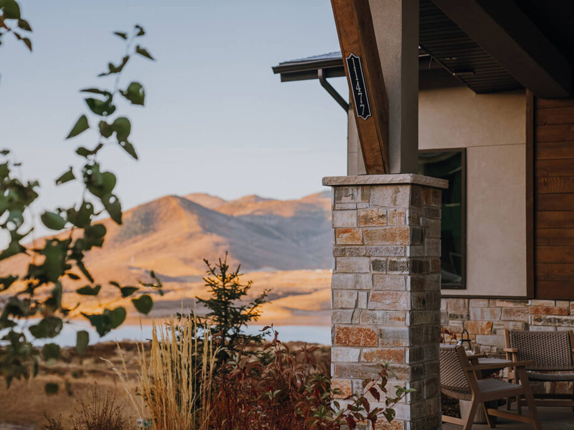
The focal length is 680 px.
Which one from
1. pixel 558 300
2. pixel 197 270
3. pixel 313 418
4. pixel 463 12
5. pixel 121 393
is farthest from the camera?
pixel 197 270

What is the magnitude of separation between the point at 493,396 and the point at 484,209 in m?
3.14

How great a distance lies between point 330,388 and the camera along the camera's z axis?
381 centimetres

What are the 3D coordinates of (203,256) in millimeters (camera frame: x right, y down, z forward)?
(-3051, 1508, 24929)

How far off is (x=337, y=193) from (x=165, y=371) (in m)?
1.38

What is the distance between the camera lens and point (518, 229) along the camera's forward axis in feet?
24.0

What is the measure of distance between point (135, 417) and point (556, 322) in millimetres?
4459

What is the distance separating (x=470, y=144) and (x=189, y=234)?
63.0ft

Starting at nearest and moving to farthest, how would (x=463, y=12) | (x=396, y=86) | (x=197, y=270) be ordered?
(x=396, y=86) < (x=463, y=12) < (x=197, y=270)

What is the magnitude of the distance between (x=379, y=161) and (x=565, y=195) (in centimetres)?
360

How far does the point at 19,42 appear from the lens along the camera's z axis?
3.88 ft

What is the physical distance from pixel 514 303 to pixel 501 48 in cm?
298

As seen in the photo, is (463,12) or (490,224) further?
(490,224)

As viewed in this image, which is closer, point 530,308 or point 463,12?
point 463,12

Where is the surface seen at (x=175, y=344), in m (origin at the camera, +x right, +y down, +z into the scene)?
(-0.58, 0.68, 3.55)

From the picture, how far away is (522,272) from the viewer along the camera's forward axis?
23.8 feet

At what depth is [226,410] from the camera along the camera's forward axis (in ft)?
12.6

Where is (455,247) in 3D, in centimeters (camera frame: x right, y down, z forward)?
(188, 36, 765)

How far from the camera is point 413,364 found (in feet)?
12.1

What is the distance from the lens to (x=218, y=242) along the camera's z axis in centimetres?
2589

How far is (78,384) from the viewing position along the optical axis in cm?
1409

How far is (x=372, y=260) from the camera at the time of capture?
3799mm

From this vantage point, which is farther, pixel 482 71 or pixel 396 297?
pixel 482 71
